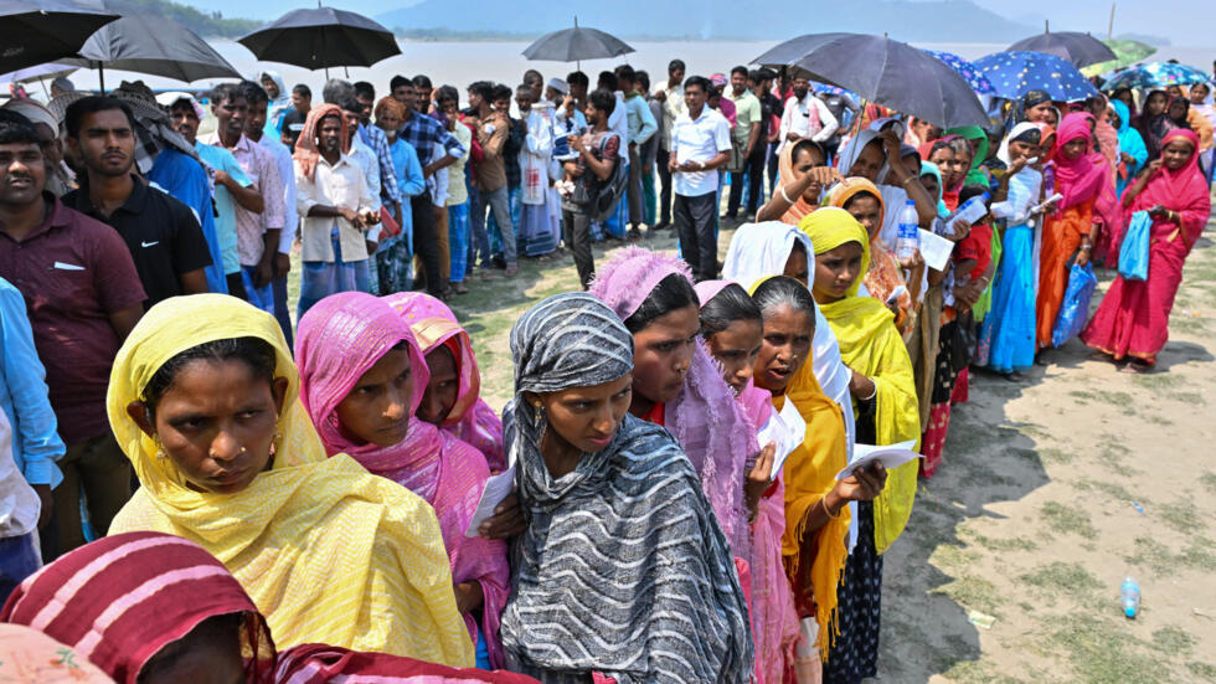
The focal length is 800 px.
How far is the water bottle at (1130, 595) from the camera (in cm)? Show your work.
Edge pixels: (1130, 577), (1130, 619)
Real span ≈ 19.5 cm
Span in the image = 619 - 577 = 42 px
Distance from the camera = focal length * real span / span in the image = 800 * 19.5 / 42 = 371.4 cm
